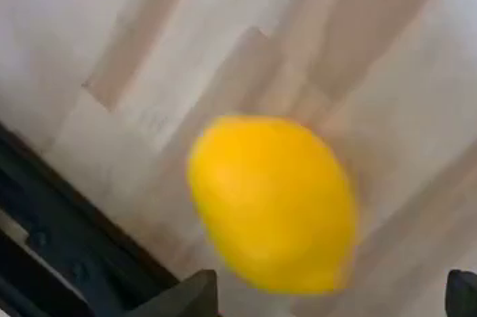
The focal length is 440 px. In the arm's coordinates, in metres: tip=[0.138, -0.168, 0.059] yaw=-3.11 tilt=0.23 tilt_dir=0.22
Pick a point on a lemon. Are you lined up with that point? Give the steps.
Lemon: pixel (273, 202)
Going straight down, the gripper lands at: (359, 194)
Offset right in the picture ≈ -0.024 m
Offset up in the picture ≈ 0.009 m
Picture right, in the arm's axes = (cos(yaw), sin(yaw)) = (cos(-3.11), sin(-3.11)) = (-1.000, -0.032)
Picture up, in the arm's axes = (-sin(yaw), cos(yaw)) = (0.032, -1.000)
Move = offset right × picture right + offset up × picture up = -0.024 × (-1.000, -0.032) + 0.009 × (0.032, -1.000) = (0.024, -0.008) m
Target = tip + move = (0.138, -0.168) + (0.024, -0.008) = (0.162, -0.176) m
Length of the move = √(0.024² + (-0.008)²) = 0.025 m
Lined up (within 0.02 m)? 0.025 ≥ 0.02, so no
